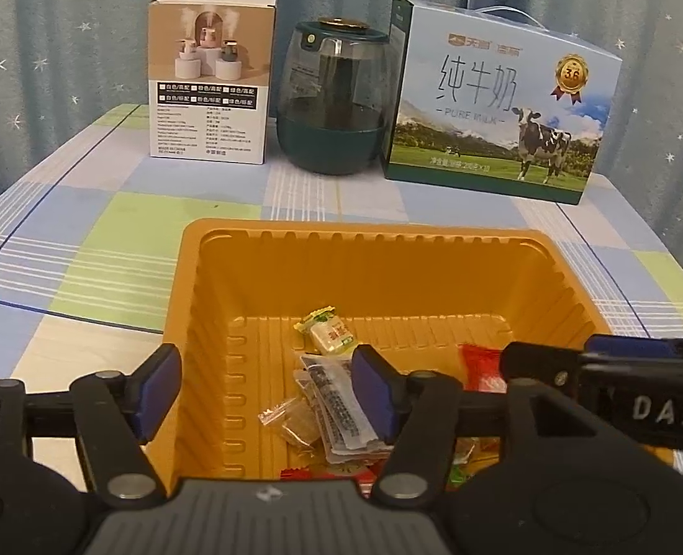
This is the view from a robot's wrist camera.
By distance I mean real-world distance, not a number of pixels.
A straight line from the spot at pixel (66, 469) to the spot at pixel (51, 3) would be 71.3 centimeters long.
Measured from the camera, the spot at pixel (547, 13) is 55.3 centimeters away.
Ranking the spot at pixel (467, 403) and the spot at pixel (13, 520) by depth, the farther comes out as the spot at pixel (467, 403).
